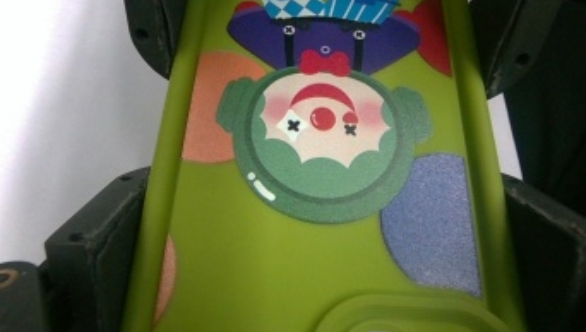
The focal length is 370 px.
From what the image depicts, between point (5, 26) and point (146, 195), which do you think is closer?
point (146, 195)

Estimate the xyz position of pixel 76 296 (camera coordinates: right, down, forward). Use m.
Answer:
(-0.034, 0.021, 0.057)

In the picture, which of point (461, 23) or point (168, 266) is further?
point (461, 23)

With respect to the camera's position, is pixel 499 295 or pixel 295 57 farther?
pixel 295 57

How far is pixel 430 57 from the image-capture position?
0.288 ft

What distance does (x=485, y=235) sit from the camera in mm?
71

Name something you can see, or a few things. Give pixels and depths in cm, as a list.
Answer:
- white table [28, 103]: 15.9 cm
- green clown phone case [319, 214]: 7.1 cm

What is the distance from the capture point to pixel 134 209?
0.226 ft

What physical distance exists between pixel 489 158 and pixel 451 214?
0.014 metres

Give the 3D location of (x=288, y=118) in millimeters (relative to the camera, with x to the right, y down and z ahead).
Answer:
(-1, -10, 80)

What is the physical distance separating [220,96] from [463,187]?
0.054m

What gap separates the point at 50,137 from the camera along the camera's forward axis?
0.509 feet

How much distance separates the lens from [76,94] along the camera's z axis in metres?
0.163

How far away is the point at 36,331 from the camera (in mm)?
44

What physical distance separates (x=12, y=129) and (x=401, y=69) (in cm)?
16.1

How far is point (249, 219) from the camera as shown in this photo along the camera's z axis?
0.232 feet

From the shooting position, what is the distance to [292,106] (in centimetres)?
8.1
